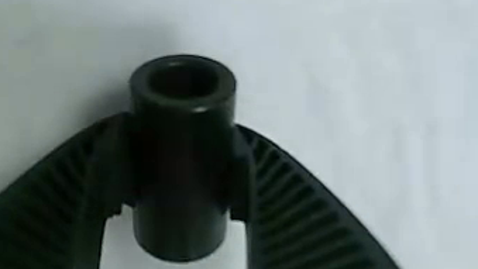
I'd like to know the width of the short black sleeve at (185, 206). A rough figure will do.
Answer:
~2 cm
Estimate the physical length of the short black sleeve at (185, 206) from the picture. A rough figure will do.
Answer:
~4 cm
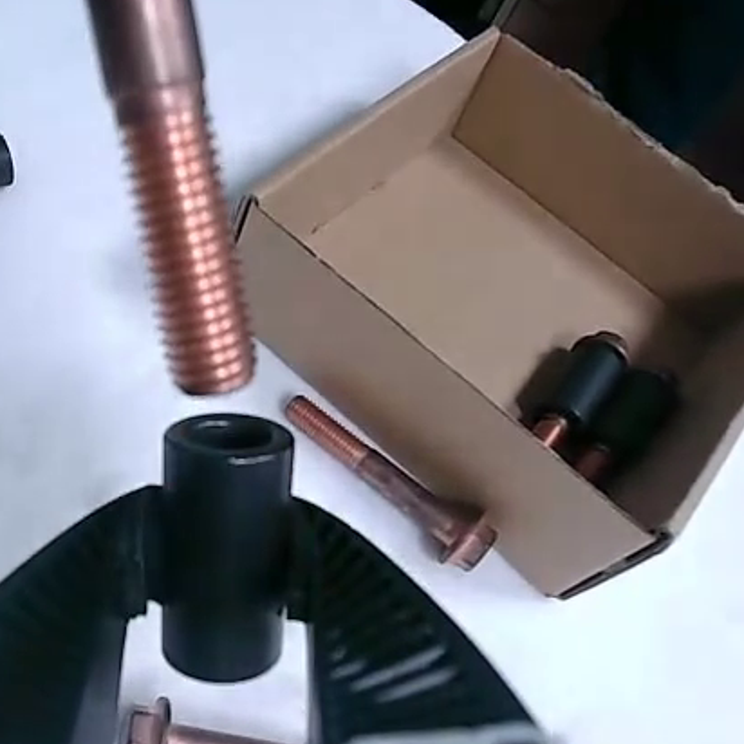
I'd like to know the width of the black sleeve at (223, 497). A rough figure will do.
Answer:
~2 cm
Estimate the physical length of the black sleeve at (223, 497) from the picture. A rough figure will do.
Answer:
~4 cm
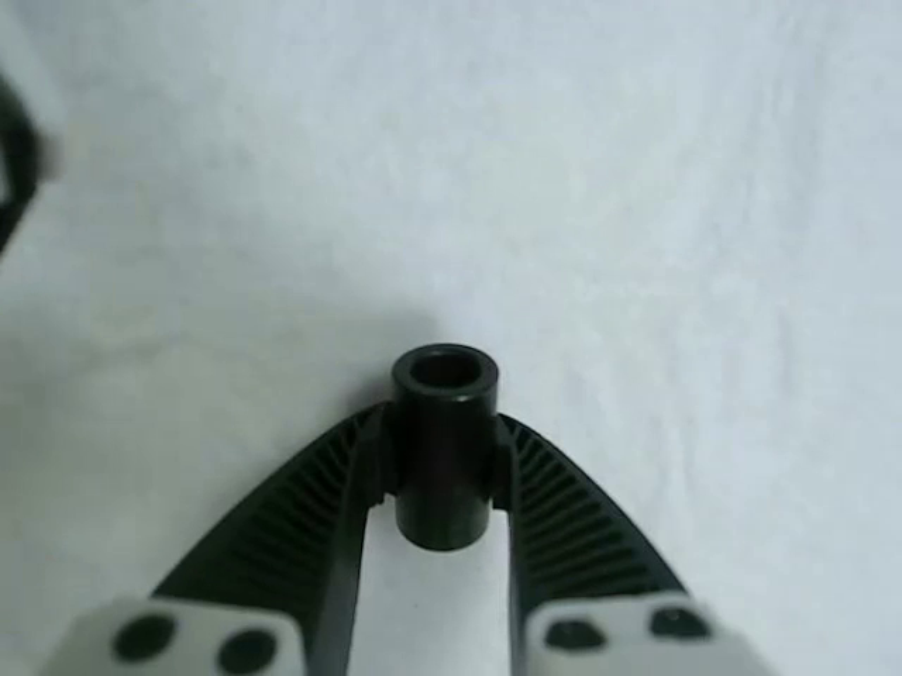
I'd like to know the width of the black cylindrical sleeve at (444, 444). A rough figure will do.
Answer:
~2 cm
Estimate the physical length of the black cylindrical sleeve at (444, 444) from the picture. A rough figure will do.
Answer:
~4 cm
